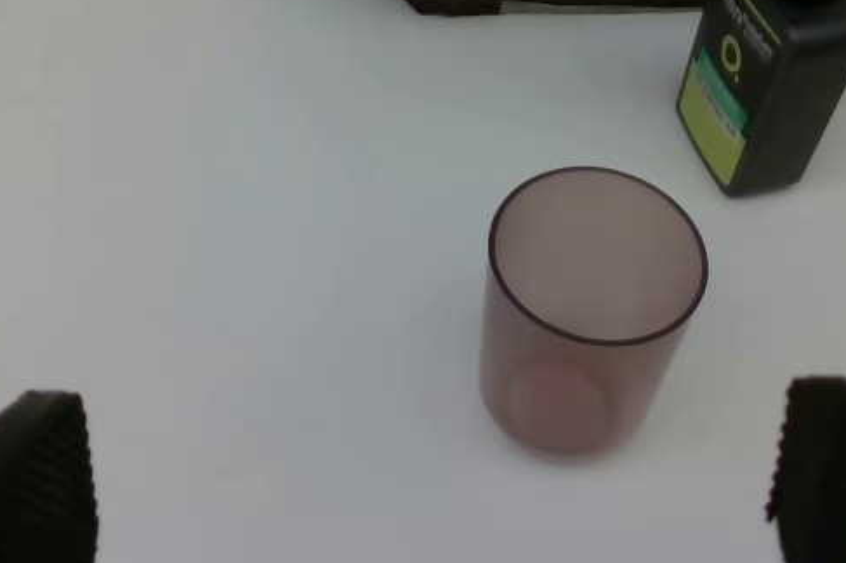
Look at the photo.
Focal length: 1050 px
Gripper needs to go left or right to reach the purplish cup at (596, 308)? Reply in plain English.

Right, no doubt.

Does the end effector need a leftward or rightward shift to align with the dark bottle at (768, 77)? Reply in plain English.

The answer is right.

